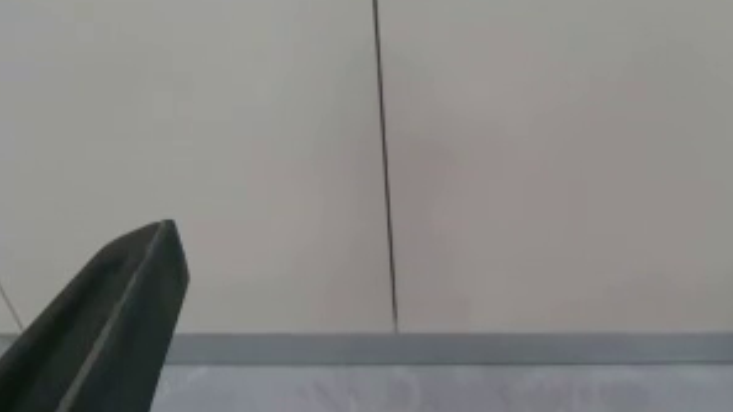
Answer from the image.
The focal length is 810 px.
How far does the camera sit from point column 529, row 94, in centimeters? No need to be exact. 69cm
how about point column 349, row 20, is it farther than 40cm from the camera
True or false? true
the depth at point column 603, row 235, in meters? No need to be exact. 0.78m
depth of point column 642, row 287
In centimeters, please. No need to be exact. 83cm
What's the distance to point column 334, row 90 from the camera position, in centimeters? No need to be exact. 70cm
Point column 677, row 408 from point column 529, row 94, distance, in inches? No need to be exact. 18in
